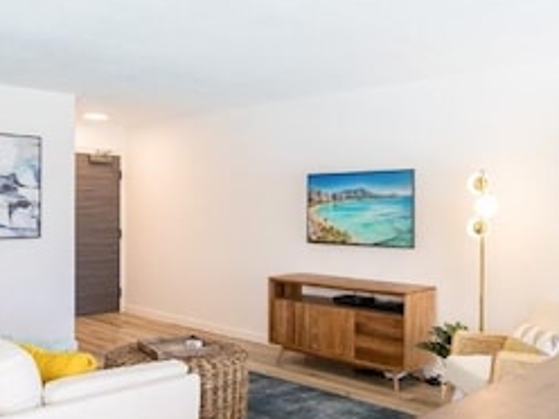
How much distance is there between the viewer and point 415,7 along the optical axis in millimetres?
3262

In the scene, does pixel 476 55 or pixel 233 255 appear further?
pixel 233 255

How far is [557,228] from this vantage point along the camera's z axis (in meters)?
4.36

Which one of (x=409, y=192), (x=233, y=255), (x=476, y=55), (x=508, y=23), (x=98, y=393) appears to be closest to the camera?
(x=98, y=393)

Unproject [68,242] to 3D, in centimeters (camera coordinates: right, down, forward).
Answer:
(-193, 30, 561)

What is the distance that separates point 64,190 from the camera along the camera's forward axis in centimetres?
556

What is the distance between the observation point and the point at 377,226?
528 centimetres

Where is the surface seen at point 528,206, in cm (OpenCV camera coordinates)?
(173, -2, 449)

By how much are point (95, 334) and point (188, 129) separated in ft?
8.04

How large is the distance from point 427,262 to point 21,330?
3.46 meters

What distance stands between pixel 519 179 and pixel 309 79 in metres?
1.75

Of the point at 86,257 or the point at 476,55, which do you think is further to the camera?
the point at 86,257

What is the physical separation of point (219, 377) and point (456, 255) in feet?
7.18

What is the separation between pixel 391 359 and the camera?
4685 mm

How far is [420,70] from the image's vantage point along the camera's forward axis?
15.5ft

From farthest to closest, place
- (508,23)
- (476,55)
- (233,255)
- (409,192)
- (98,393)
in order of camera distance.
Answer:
(233,255)
(409,192)
(476,55)
(508,23)
(98,393)

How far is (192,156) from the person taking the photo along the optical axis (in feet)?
22.8

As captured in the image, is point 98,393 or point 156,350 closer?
point 98,393

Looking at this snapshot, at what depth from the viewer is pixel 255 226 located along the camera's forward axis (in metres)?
6.31

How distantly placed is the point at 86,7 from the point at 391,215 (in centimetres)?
298

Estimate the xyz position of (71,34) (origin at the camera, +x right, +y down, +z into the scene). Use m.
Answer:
(-1.24, -1.03, 3.65)

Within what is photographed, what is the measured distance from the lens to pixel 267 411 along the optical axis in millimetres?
4084

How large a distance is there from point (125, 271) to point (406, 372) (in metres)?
4.32
